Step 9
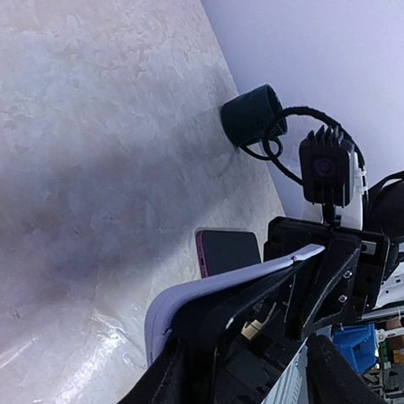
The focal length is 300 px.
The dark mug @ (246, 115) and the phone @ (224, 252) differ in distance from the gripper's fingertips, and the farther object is the dark mug.
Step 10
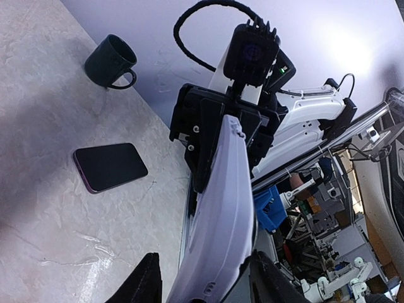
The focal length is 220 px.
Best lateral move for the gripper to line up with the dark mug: left.
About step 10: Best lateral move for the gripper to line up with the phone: left.
